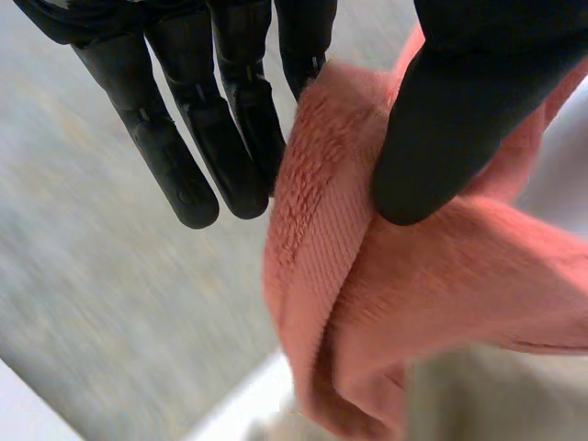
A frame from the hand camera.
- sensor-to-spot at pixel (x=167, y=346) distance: 0.520 m
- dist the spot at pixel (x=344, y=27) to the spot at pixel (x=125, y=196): 0.436 m
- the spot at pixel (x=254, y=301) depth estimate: 0.548 m
